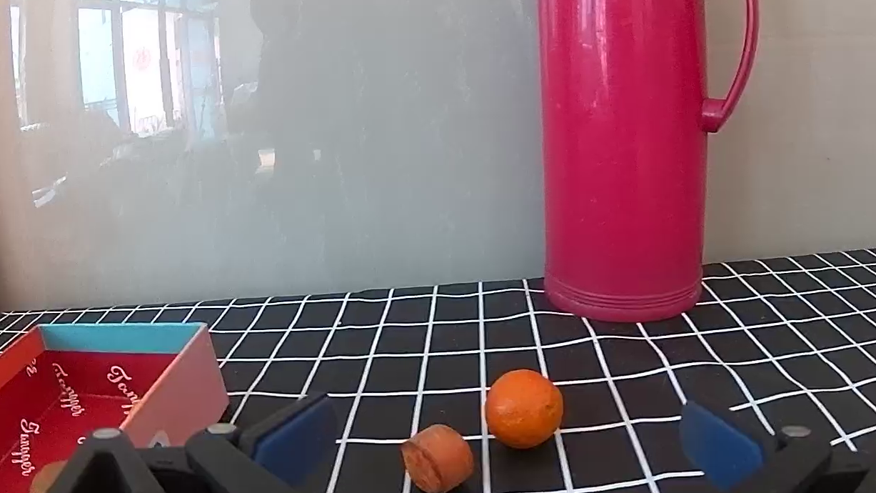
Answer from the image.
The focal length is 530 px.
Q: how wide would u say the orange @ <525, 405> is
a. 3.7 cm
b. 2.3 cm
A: a
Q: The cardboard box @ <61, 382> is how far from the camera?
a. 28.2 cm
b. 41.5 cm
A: a
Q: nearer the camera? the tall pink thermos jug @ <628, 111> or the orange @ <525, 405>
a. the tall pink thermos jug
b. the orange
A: b
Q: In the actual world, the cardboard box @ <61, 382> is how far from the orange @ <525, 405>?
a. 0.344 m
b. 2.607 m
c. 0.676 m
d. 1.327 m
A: a
